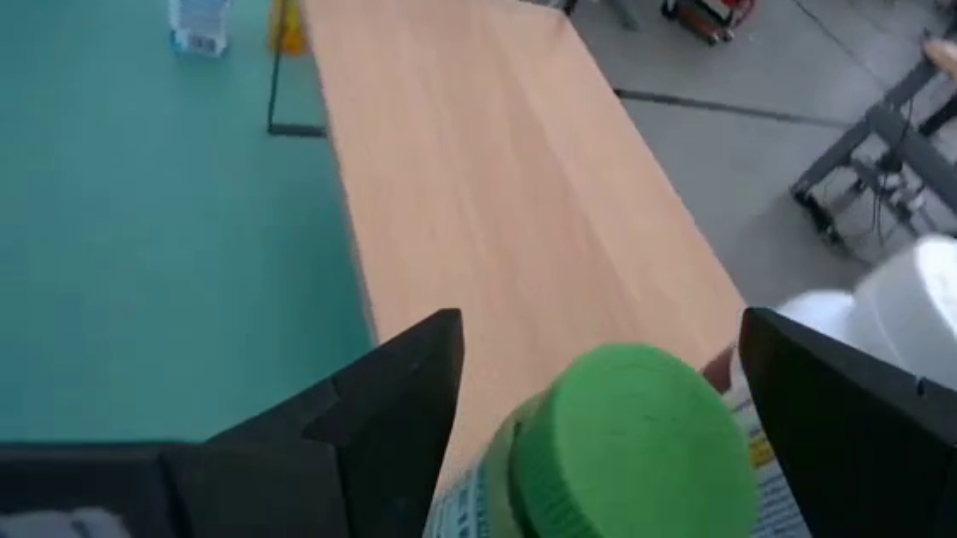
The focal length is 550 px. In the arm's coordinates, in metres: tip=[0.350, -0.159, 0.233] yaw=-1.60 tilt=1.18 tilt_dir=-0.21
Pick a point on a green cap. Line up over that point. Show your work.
Green cap: at (630, 438)
Spot straight below the gripper: (586, 344)
Error right in the picture: about 0.009 m
Error up in the picture: about -0.019 m
Picture right, in the arm's axes = (cos(yaw), sin(yaw)) = (cos(-1.60), sin(-1.60)) = (-0.029, -1.000)
Picture up, in the arm's axes = (-sin(yaw), cos(yaw)) = (1.000, -0.029)
Move = error right * picture right + error up * picture up = 0.009 * (-0.029, -1.000) + (-0.019) * (1.000, -0.029) = (-0.019, -0.008) m
New position = tip + move = (0.350, -0.159) + (-0.019, -0.008) = (0.331, -0.167) m
Length of the move = sqrt((-0.019)^2 + (-0.008)^2) = 0.021 m
Lined up before the move (within 0.02 m)? 0.021 >= 0.02, so no
